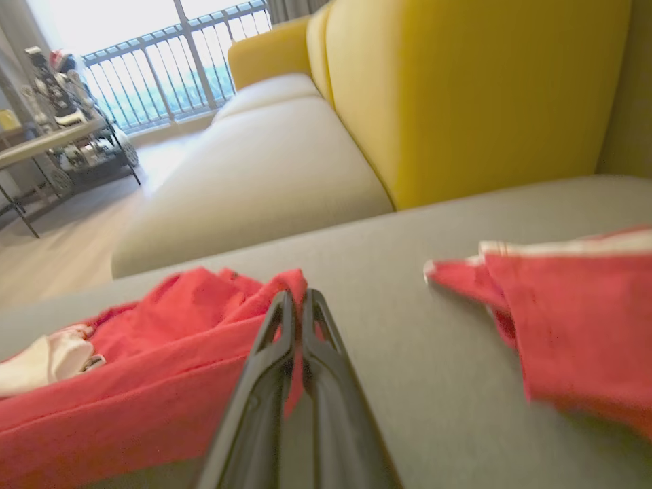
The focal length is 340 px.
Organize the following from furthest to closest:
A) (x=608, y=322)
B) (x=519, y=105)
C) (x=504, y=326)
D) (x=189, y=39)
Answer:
1. (x=189, y=39)
2. (x=519, y=105)
3. (x=504, y=326)
4. (x=608, y=322)

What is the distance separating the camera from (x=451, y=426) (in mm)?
194

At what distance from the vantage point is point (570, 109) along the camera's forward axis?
45.8cm

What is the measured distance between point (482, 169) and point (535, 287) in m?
0.33

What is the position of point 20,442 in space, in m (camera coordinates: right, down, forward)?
(-0.157, 0.103, 0.154)

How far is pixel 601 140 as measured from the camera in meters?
0.48

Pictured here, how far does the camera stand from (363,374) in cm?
23.1

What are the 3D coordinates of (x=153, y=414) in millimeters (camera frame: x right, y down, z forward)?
(-85, 84, 159)

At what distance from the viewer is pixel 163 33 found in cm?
290.5

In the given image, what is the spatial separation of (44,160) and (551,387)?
3.14 m

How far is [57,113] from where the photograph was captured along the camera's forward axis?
2.16m

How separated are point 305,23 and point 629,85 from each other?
2152 mm

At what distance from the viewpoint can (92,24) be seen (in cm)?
280.8

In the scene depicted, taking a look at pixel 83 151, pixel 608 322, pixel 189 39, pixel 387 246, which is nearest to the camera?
pixel 608 322

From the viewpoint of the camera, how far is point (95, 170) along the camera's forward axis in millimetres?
2346

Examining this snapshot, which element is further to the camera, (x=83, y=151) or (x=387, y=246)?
(x=83, y=151)

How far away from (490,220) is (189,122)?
11.213 feet

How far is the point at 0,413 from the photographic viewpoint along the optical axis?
0.16 meters

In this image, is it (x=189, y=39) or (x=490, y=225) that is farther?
(x=189, y=39)

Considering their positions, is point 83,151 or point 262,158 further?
point 83,151

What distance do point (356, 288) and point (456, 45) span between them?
0.33 m

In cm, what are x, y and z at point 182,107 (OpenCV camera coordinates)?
(-142.7, -136.9, 325.3)

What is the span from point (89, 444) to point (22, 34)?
389.9 cm
